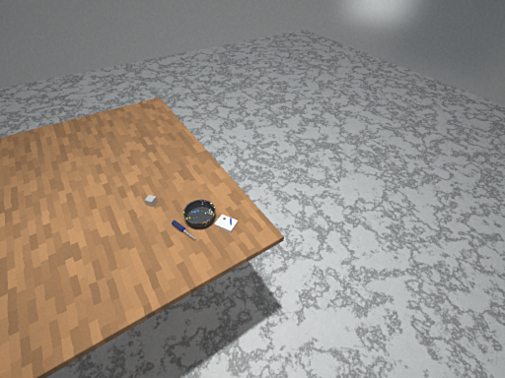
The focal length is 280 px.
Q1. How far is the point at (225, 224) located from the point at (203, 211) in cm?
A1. 11.7

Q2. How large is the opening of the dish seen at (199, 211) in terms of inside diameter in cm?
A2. 11.2

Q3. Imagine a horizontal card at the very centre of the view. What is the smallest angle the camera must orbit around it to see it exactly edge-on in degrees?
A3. 45

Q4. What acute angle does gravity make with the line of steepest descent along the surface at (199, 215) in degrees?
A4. 90

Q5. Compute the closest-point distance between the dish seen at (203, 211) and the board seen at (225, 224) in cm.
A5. 1.2

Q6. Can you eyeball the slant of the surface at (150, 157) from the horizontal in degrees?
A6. 0

